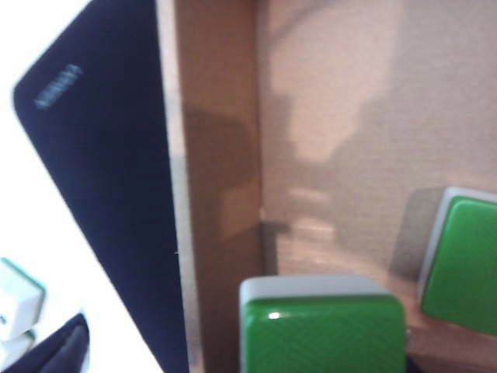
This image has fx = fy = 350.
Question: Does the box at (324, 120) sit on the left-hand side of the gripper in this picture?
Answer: No.

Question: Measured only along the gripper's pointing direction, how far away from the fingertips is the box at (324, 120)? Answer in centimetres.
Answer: 7.4

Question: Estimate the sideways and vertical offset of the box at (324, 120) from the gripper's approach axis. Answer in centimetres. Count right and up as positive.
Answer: 3.7, 3.4

